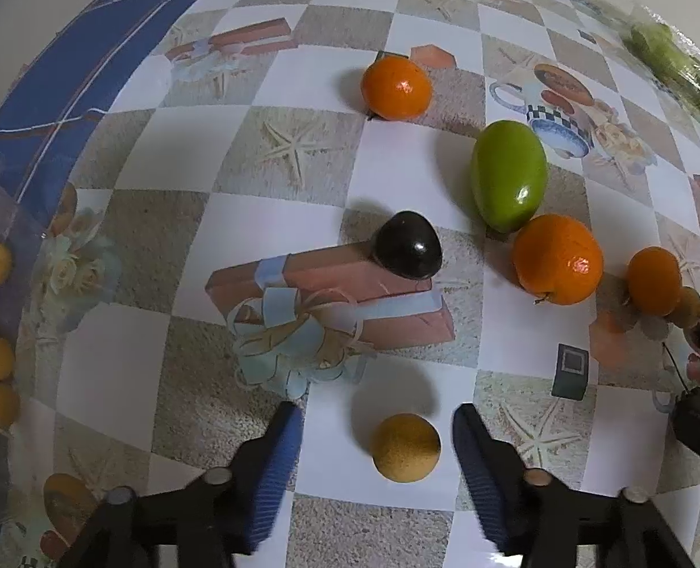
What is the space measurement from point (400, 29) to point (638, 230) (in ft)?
0.69

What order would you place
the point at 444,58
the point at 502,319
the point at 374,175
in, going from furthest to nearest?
the point at 444,58
the point at 374,175
the point at 502,319

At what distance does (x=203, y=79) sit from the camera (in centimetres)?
18.4

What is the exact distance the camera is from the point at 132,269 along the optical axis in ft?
0.48

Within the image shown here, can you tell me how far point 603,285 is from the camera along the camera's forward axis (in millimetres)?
149

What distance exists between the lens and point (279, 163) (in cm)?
16.3

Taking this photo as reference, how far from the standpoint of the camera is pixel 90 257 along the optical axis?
0.15m

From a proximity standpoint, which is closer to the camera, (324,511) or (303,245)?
(324,511)

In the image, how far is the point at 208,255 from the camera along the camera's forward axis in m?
0.15

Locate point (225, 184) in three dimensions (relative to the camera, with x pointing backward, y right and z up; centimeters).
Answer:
(-16.0, -6.1, 5.0)

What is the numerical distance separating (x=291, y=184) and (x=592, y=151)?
7.46 inches

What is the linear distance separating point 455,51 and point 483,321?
18.8cm

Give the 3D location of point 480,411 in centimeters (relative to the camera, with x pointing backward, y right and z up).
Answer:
(-13.0, 5.4, -5.2)

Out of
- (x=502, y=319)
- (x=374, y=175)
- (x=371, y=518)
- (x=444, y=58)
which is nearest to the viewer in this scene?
(x=371, y=518)

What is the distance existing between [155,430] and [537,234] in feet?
0.59

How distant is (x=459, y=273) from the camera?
14.9 cm

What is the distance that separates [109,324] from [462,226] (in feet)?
0.57

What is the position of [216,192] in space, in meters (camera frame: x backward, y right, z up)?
(-0.158, -0.065, 0.045)

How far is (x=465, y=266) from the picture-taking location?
0.15 meters

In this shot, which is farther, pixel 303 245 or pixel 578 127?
pixel 578 127

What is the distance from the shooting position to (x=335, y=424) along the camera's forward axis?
129 millimetres

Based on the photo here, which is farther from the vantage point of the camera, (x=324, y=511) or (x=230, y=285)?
(x=230, y=285)

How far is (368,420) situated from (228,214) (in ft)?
0.36
